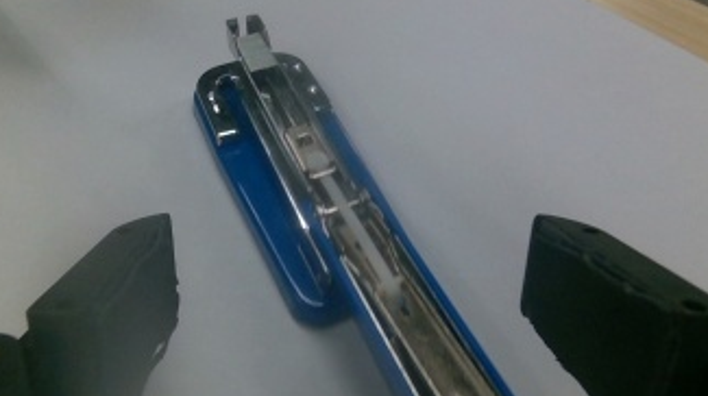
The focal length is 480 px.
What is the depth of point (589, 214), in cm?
19.4
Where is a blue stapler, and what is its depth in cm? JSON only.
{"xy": [347, 264], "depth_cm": 14.2}
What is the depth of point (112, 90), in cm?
23.7
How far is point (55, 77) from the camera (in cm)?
24.3
